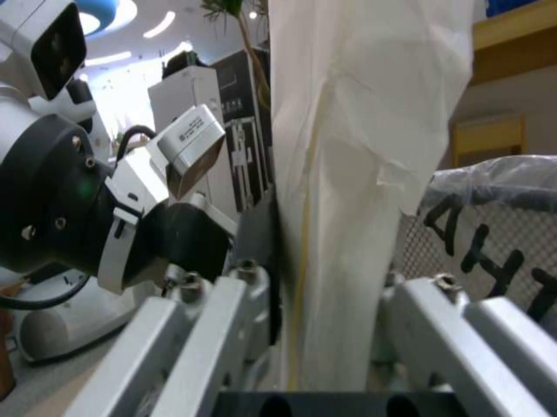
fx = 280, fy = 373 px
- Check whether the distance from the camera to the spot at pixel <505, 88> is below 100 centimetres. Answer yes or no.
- no
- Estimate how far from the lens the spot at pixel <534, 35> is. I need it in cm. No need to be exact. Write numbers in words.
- one hundred forty-four centimetres
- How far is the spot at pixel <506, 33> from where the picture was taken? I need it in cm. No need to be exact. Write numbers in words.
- one hundred forty-two centimetres
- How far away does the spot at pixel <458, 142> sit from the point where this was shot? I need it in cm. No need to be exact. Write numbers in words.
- one hundred seventy-two centimetres
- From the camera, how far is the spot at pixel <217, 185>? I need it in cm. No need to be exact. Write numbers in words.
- two hundred six centimetres
